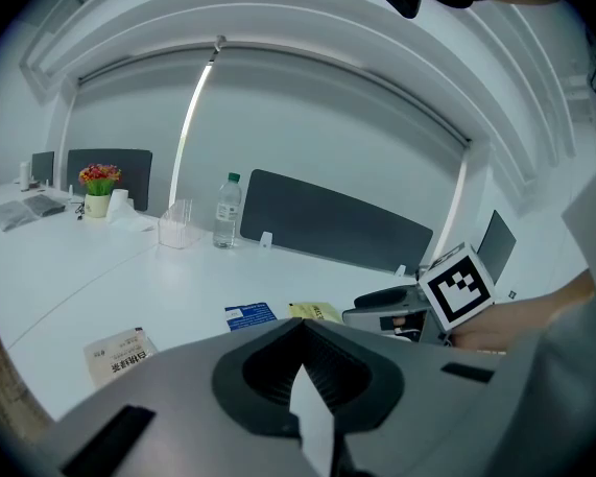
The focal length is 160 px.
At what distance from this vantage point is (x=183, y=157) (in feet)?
2.285

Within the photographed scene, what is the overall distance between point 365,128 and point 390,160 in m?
0.221

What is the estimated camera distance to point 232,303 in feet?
0.853

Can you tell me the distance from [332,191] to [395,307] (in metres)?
0.421

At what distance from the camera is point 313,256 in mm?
575

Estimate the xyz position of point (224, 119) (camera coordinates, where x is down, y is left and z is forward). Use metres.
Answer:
(-0.612, 0.375, 0.662)

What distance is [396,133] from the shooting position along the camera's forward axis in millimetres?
712

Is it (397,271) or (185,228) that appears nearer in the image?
(185,228)

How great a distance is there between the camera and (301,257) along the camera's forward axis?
0.549 meters

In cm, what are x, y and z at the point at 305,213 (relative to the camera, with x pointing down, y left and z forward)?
(-8.5, -2.4, 52.6)

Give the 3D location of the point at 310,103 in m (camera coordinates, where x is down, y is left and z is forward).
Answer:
(-0.686, -0.060, 0.663)

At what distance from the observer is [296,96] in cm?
64.9

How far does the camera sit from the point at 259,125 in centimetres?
68.5

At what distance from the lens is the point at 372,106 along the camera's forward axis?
670mm

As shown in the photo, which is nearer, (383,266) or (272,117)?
(383,266)

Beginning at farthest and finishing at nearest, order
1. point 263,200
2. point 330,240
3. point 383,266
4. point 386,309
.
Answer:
point 383,266 → point 330,240 → point 263,200 → point 386,309

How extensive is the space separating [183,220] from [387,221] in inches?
27.34

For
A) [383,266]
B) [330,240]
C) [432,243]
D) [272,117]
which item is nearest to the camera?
[330,240]

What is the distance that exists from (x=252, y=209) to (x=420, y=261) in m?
0.763

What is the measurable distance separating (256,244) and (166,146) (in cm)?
81.0

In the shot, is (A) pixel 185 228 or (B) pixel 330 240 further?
(B) pixel 330 240

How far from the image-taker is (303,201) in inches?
20.25

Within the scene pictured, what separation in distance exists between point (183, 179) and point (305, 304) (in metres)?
0.896
